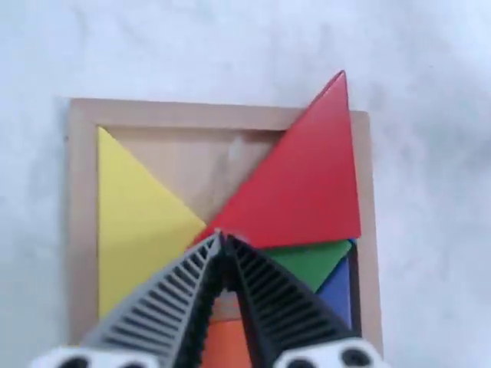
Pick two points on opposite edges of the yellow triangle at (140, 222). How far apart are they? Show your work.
Actual span ≈ 3.9 cm
Edge pixels: (97, 222), (203, 222)
Span in the image = 203 - 97 = 106 px
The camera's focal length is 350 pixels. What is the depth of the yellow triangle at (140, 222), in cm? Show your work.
Distance = focal length * actual span / span in the image = 350 * 3.9 / 106 = 12.9 cm
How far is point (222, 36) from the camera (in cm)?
14.9
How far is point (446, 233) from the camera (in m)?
0.17
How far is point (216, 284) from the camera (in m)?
0.11
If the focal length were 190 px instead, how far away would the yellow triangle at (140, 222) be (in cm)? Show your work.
Distance = focal length * actual span / span in the image = 190 * 3.9 / 106 = 7.0 cm
